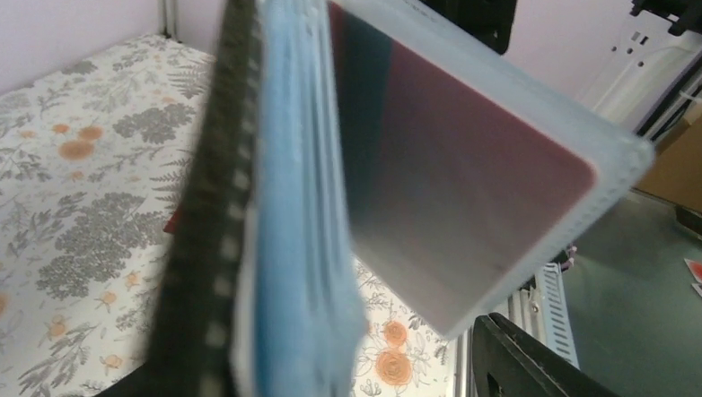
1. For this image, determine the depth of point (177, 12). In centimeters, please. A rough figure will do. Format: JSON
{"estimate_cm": 84}
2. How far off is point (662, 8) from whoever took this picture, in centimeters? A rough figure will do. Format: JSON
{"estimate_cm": 38}
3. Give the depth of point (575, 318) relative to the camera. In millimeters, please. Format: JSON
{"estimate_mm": 526}
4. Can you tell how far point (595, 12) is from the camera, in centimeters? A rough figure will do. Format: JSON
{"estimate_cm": 66}
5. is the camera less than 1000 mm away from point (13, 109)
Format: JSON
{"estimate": true}
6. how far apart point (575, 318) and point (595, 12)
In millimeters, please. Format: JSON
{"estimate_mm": 522}
